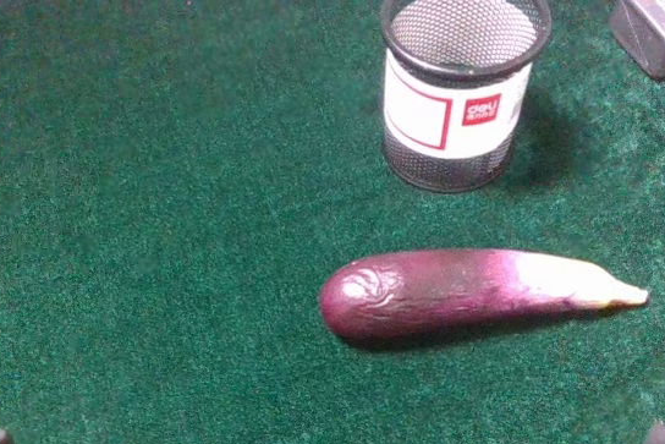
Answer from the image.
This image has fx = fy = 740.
Q1. The purple eggplant located at (x=466, y=291) width in cm?
A1. 3.8

Q2. What's the biggest dimension of the purple eggplant located at (x=466, y=291) in cm?
A2. 15.3

Q3. distance from camera to the purple eggplant located at (x=466, y=291) in cm?
A3. 37.6

